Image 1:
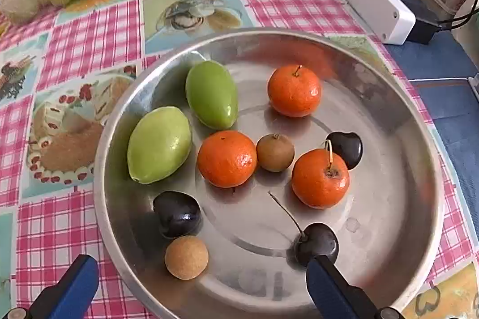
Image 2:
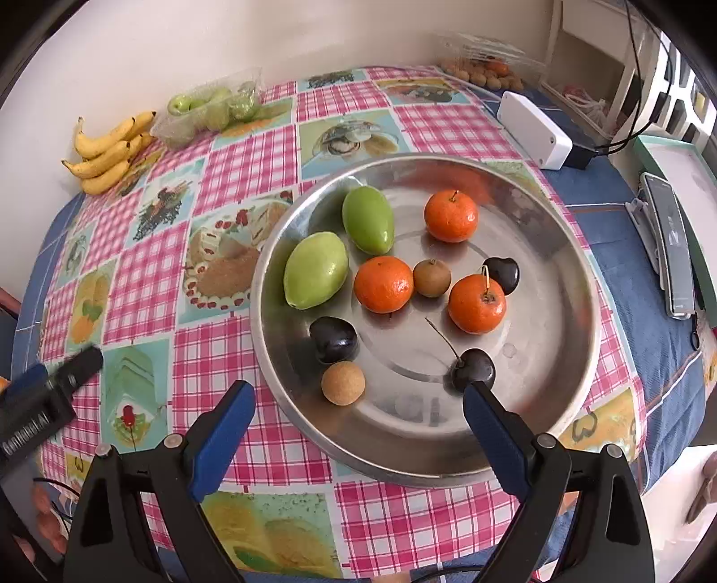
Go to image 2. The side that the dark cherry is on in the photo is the right.
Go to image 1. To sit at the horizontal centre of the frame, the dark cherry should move left.
